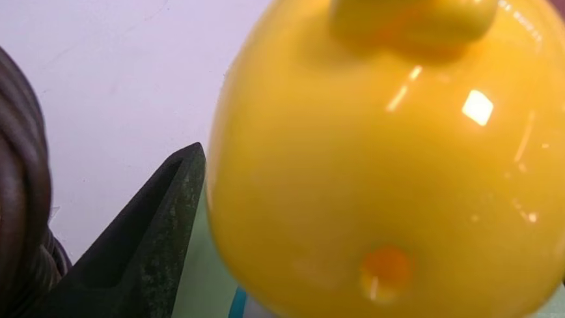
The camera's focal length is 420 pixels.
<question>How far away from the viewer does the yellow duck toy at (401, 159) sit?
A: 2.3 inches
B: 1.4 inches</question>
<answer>A: 2.3 inches</answer>
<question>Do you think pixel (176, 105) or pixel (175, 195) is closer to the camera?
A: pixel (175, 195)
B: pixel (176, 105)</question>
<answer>A: pixel (175, 195)</answer>
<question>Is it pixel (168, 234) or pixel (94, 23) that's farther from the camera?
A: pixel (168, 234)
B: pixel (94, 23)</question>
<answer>B: pixel (94, 23)</answer>
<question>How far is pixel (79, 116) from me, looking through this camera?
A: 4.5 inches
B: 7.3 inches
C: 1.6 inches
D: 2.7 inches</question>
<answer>B: 7.3 inches</answer>
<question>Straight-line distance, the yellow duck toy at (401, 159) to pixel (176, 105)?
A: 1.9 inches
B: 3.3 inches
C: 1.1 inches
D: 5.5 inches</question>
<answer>D: 5.5 inches</answer>
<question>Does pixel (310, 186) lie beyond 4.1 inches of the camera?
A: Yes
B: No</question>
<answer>B: No</answer>
